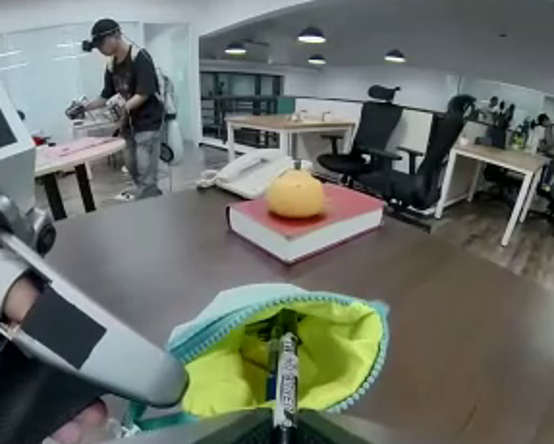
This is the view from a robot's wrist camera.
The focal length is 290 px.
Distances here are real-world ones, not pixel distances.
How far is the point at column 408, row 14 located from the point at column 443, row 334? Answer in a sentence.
In the real scene, the point at column 408, row 14 and the point at column 443, row 334 are separated by 19.2 ft, point to point.
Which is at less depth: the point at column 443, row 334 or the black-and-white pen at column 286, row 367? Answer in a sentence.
In the comparison between the point at column 443, row 334 and the black-and-white pen at column 286, row 367, the closer to the camera is the black-and-white pen at column 286, row 367.
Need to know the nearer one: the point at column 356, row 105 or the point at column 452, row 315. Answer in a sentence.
In the comparison between the point at column 356, row 105 and the point at column 452, row 315, the closer to the camera is the point at column 452, row 315.
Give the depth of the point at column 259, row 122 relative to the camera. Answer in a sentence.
The estimated depth of the point at column 259, row 122 from the camera is 9.6 ft.
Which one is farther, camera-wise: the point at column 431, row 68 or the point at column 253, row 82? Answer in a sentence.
Between the point at column 431, row 68 and the point at column 253, row 82, the one lying at greater depth is the point at column 253, row 82.
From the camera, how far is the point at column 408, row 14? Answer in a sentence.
From the lens, the point at column 408, row 14 is about 14.1 ft away.
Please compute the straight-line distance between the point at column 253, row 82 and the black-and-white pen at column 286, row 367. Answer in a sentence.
The vector from the point at column 253, row 82 to the black-and-white pen at column 286, row 367 has a length of 21.7 ft.
